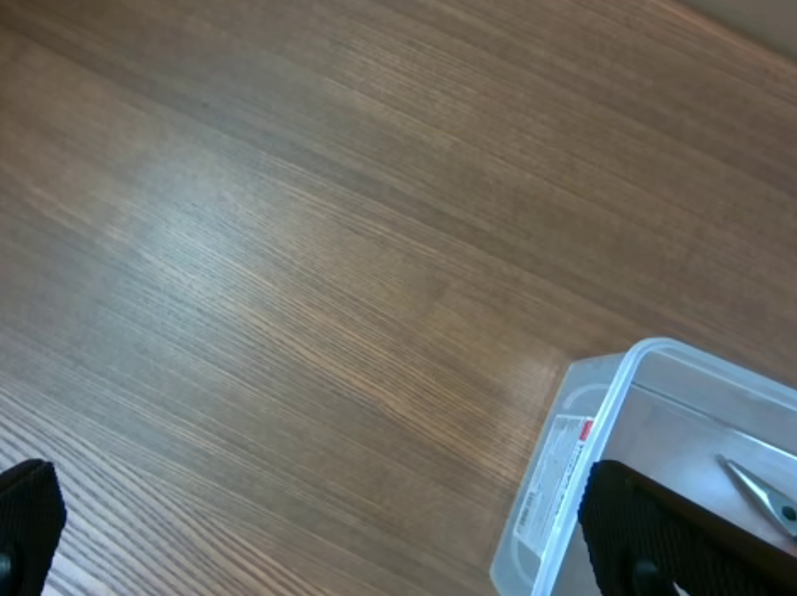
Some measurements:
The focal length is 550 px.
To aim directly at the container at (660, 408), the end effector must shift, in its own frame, down.
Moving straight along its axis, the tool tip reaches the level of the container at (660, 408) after 23 centimeters.
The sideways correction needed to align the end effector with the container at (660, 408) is 23 centimeters to the right.
